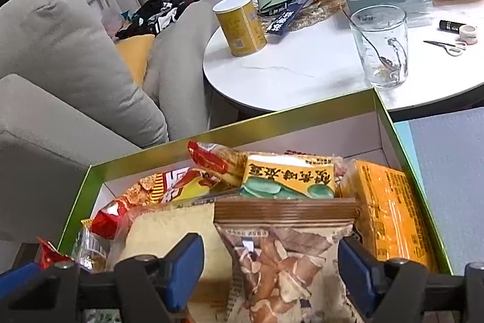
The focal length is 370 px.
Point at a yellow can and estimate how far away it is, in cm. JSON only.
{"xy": [237, 14], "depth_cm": 70.6}
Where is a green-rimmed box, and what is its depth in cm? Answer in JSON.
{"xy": [347, 126], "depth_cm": 30.4}
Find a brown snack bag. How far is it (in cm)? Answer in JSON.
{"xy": [281, 245], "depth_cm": 16.8}
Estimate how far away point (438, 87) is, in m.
0.51
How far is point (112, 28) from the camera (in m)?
1.70
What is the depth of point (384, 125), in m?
0.28
